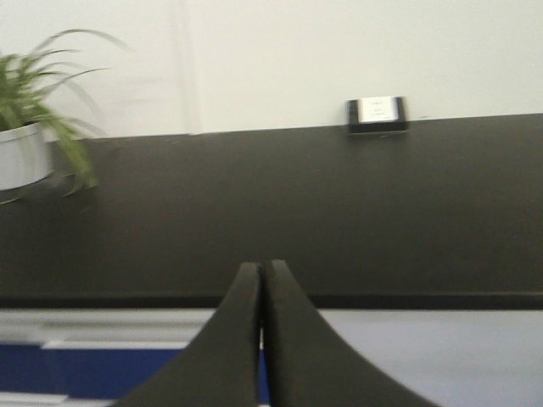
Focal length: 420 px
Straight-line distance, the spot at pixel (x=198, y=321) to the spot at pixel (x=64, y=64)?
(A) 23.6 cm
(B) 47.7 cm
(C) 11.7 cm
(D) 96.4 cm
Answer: D
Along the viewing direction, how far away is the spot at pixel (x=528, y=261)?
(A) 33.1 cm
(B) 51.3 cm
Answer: B
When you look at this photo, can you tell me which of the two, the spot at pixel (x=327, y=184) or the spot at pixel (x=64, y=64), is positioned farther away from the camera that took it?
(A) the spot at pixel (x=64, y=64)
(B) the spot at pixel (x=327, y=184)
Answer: A
